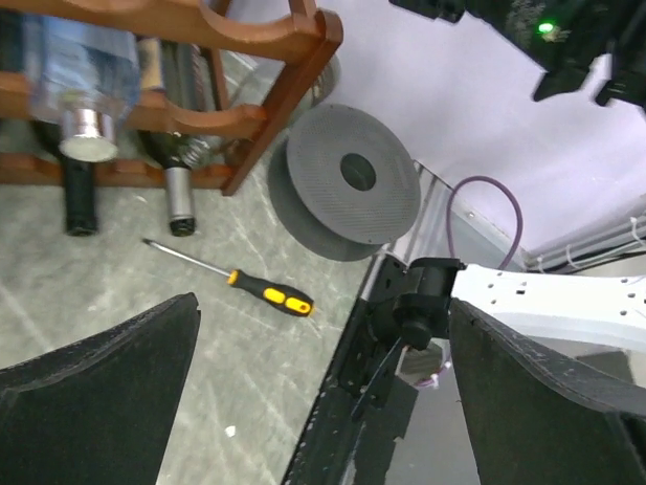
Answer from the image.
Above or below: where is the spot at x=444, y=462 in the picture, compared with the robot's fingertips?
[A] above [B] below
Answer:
B
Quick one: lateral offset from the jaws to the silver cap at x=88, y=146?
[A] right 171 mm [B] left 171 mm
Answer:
B
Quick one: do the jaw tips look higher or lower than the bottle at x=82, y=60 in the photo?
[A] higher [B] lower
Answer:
B
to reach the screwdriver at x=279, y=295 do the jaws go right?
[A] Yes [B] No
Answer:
B
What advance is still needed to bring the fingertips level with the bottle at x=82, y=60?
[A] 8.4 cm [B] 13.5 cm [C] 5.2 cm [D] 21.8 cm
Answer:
D
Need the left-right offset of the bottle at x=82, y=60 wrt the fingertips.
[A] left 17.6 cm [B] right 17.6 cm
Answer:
A
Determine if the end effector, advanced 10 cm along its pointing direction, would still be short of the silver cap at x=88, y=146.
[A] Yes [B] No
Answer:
A
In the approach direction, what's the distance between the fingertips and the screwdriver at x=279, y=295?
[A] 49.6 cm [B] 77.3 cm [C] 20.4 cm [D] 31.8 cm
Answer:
C
